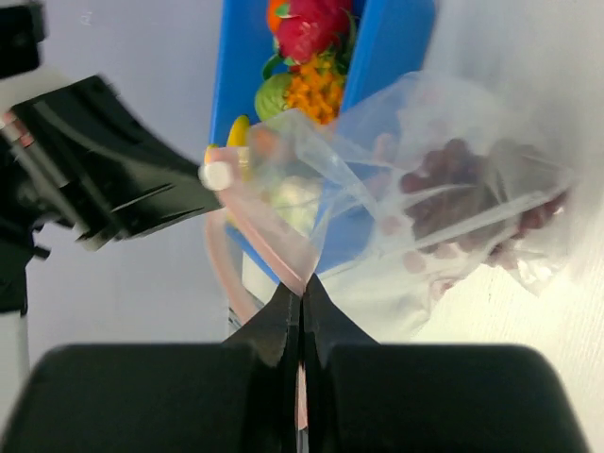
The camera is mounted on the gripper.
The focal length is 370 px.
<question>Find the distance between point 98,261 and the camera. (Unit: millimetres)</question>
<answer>687 mm.</answer>
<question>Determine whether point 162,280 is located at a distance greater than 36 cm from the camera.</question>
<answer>Yes.</answer>
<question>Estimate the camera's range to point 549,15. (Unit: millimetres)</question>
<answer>322 mm.</answer>
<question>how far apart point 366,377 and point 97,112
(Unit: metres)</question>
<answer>0.256 m.</answer>
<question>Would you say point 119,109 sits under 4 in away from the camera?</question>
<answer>No.</answer>
